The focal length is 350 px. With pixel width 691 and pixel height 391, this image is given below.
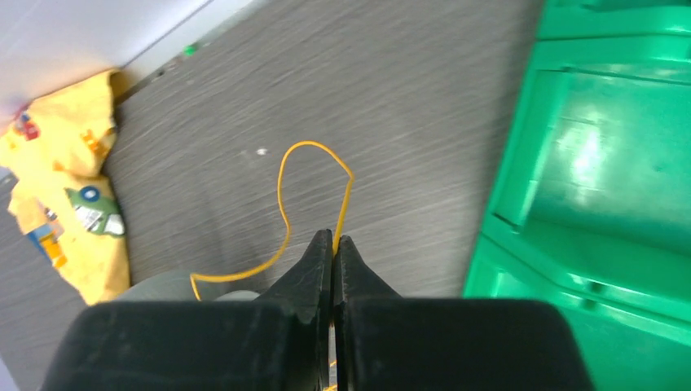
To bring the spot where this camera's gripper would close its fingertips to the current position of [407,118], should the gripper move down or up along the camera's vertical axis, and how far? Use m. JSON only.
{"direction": "up", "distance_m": 0.080}

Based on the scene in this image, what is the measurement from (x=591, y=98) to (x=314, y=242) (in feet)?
0.673

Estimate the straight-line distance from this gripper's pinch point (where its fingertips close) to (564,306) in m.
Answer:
0.130

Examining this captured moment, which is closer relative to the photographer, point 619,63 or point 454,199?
point 619,63

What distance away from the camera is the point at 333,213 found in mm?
310

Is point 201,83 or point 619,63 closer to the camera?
point 619,63

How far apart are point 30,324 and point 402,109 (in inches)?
27.04

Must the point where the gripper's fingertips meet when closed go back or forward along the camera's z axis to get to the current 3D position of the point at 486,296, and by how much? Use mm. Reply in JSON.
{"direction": "forward", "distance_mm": 89}

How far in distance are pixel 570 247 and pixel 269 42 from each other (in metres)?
0.266

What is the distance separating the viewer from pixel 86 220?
0.391 m

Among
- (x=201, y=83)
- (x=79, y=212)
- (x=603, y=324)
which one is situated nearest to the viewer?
(x=603, y=324)

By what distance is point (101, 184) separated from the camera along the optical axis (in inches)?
15.30

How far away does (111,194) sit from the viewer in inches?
15.74

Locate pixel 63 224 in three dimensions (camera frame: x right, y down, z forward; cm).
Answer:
(-35.3, 3.1, 44.4)

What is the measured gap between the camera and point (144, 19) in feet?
1.005

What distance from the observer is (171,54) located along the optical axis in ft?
1.102

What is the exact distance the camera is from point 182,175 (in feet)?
1.193

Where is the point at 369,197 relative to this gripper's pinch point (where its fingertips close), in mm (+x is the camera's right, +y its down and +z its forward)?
(27, -20, 145)

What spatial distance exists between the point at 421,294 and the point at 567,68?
0.646 feet

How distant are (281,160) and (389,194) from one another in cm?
10.1

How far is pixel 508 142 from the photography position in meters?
0.218

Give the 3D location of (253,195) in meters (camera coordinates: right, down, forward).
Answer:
(-0.083, -0.004, 0.337)

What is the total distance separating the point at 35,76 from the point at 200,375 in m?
0.430

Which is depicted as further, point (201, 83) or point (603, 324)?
point (201, 83)

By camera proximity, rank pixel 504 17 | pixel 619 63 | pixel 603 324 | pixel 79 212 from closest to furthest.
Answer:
pixel 619 63, pixel 504 17, pixel 603 324, pixel 79 212

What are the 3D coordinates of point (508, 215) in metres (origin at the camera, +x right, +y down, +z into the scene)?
(0.103, 0.010, 0.218)

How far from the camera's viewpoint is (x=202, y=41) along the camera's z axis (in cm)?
31.8
